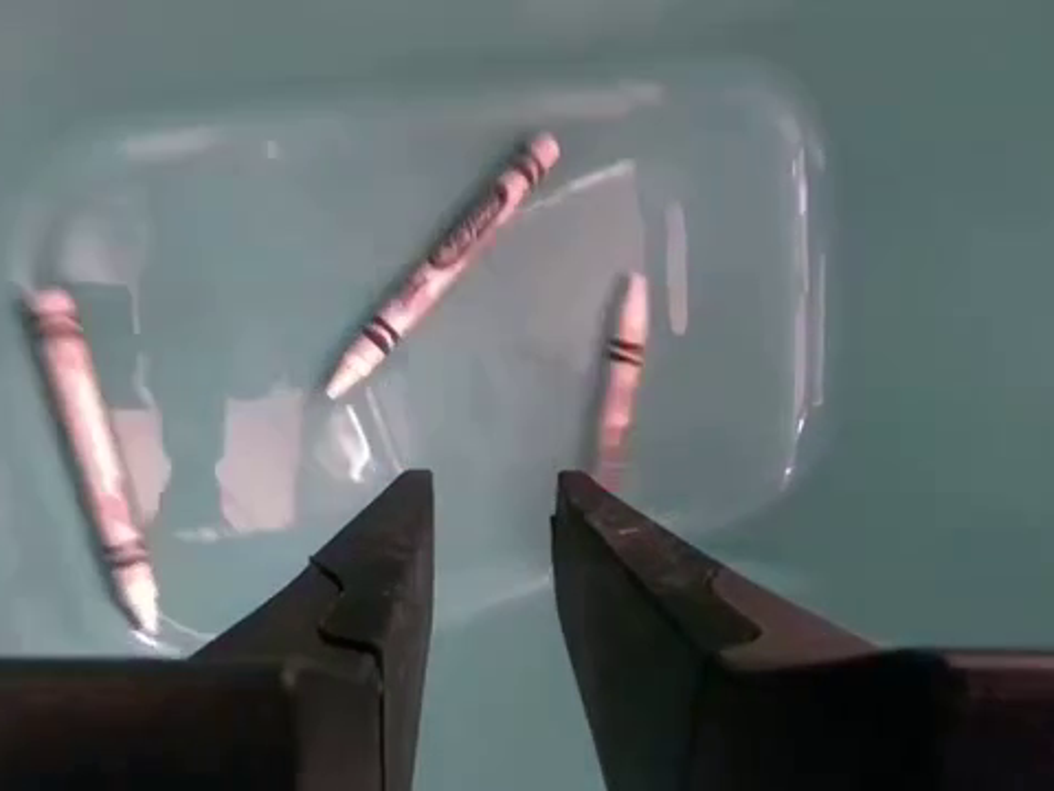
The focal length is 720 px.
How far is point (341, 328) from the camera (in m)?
0.195
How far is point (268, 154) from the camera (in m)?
0.181
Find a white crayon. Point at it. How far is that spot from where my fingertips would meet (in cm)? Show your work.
Where the fingertips would meet: at (505, 515), depth ≈ 10.9 cm
White crayon: at (490, 212), depth ≈ 19.8 cm
Ahead = object depth − fingertip depth = 19.8 − 10.9 = 8.9 cm
Right of the fingertips ≈ 0.5 cm
Down from the fingertips ≈ -6.9 cm
Total distance = √(ahead² + right² + down²) = √(8.9² + 0.5² + (-6.9)²) = 11.3 cm
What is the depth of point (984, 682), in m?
0.036
